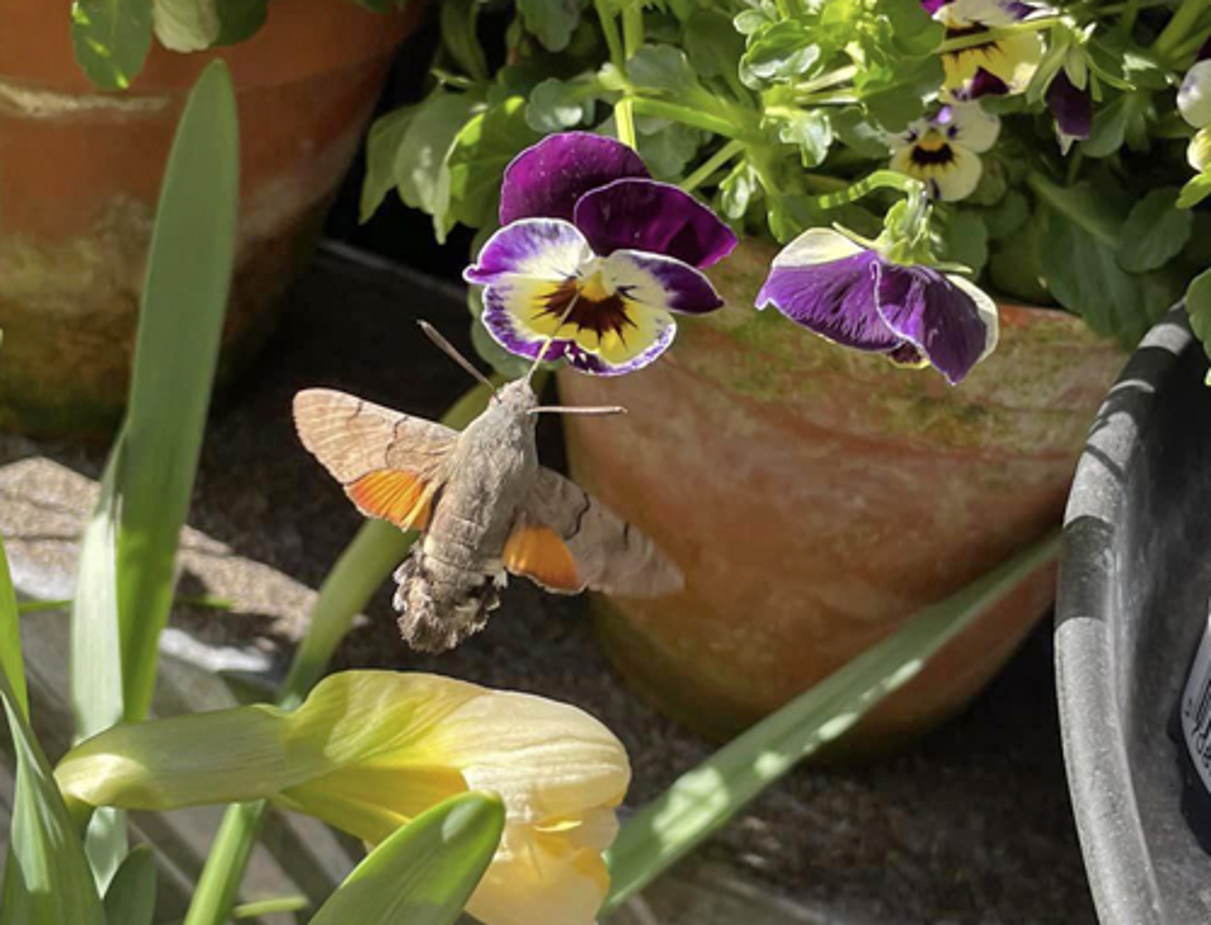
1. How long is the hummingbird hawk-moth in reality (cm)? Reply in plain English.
Based on the photo, the length of the hummingbird hawk-moth is estimated at 5.6 cm.
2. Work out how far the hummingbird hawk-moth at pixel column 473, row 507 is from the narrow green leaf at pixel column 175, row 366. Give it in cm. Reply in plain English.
The actual distance between the hummingbird hawk-moth at pixel column 473, row 507 and the narrow green leaf at pixel column 175, row 366 is close to 9.0 cm.
